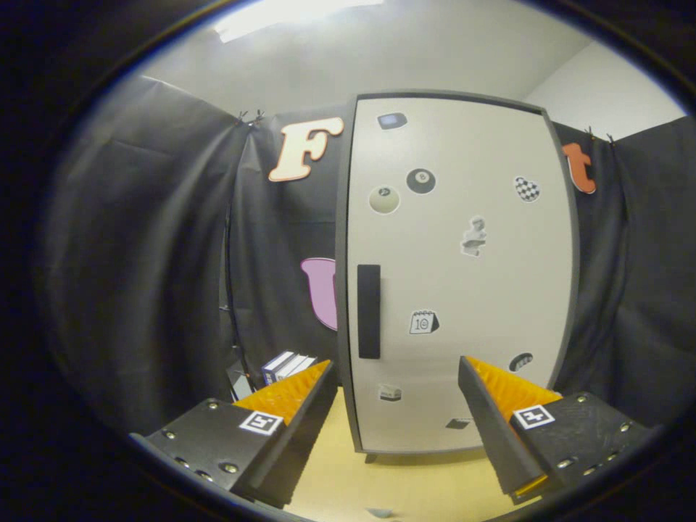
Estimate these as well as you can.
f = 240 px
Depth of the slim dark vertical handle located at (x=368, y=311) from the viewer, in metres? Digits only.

0.307

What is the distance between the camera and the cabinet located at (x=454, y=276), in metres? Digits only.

0.298

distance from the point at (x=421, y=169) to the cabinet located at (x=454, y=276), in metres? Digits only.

0.184

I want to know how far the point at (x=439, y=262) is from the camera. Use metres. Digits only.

0.303

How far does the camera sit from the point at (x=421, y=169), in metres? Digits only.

0.308

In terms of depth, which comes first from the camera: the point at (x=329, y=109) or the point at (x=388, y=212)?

point at (x=388, y=212)

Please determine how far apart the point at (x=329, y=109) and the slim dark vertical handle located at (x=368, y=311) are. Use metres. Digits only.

0.974

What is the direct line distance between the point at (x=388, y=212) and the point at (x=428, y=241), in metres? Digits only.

0.073

